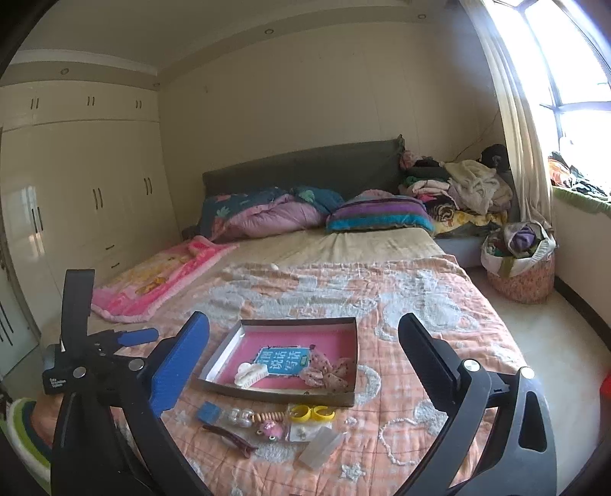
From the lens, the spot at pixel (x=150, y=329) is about 246 mm away.
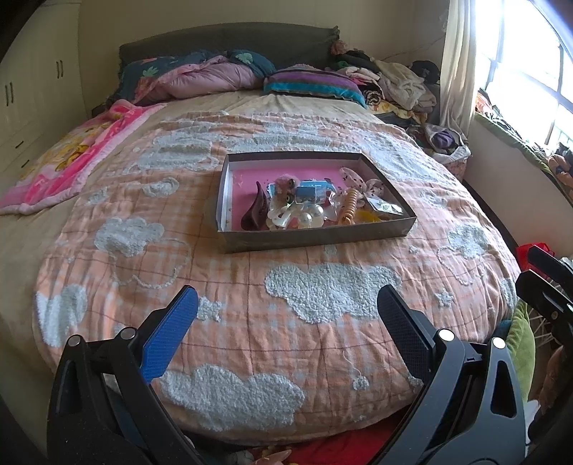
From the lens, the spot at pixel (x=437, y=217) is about 375 mm away.
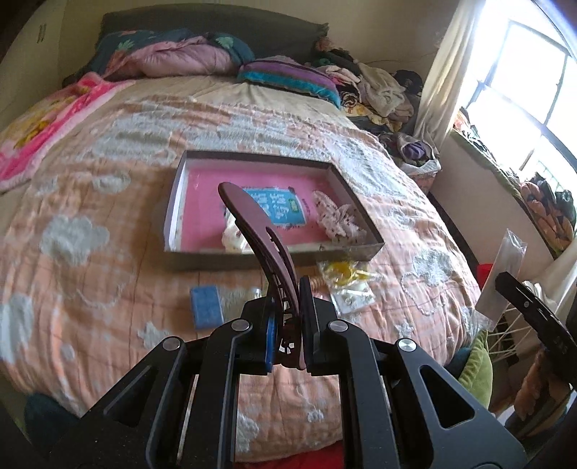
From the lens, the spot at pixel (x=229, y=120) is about 562 mm away.
